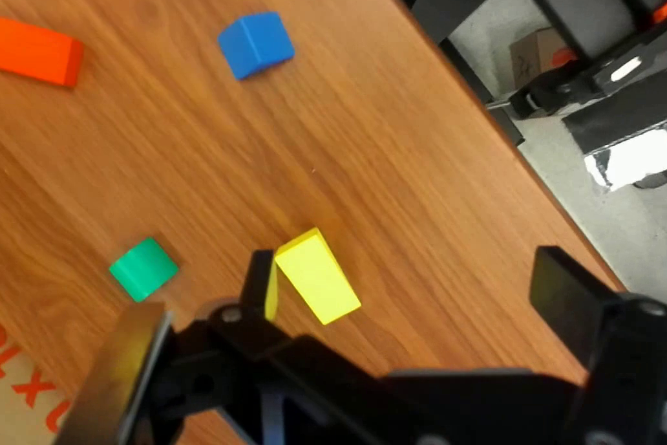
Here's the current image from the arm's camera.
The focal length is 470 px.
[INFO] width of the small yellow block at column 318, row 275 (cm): 3
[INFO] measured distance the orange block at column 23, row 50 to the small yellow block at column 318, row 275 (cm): 22
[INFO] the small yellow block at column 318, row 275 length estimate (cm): 6
